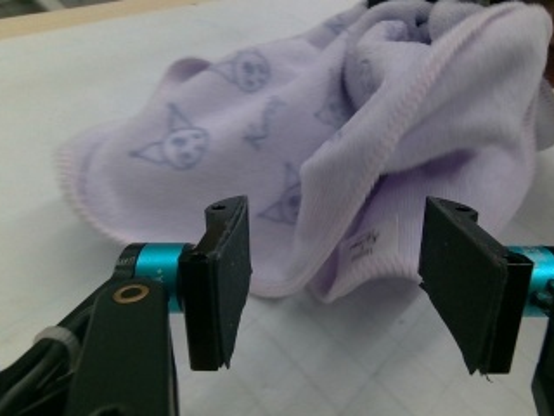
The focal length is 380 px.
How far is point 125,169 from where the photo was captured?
0.141 m

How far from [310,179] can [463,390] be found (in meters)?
0.109

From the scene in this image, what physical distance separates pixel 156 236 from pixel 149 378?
0.099 metres

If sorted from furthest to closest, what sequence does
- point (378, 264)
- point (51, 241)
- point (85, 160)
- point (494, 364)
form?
1. point (51, 241)
2. point (85, 160)
3. point (378, 264)
4. point (494, 364)

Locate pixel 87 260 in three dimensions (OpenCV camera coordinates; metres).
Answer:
(-0.080, 0.022, 0.164)

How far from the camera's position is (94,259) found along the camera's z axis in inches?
6.49

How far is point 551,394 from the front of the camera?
0.206ft

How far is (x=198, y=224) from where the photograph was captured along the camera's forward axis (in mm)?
149

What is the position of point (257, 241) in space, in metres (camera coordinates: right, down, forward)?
(-0.008, 0.014, 0.153)

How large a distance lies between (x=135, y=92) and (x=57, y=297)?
144 millimetres

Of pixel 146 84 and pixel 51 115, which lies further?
pixel 146 84

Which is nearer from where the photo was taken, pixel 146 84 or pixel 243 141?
pixel 243 141

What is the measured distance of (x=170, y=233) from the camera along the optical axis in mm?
146

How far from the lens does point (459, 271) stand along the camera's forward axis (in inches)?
3.14

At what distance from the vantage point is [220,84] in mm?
164

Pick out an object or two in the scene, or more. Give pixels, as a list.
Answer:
- towel [279, 130]

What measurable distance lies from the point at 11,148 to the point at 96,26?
0.467 feet

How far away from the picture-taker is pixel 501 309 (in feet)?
0.219
